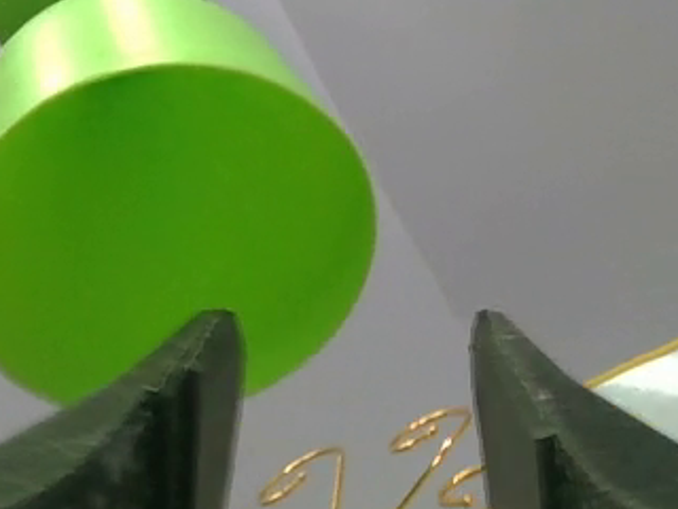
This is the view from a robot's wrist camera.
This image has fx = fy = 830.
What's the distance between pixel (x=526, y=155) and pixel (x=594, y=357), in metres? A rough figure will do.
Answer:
Just about 0.24 metres.
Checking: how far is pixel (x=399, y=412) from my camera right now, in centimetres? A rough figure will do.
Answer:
100 centimetres or so.
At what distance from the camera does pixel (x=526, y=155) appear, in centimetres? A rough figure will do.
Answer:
Maybe 83 centimetres.
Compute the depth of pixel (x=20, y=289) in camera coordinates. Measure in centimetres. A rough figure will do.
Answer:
Approximately 16 centimetres.
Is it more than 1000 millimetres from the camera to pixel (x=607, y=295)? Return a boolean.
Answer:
false
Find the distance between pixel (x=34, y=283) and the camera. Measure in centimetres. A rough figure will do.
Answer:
Estimated at 16 centimetres.
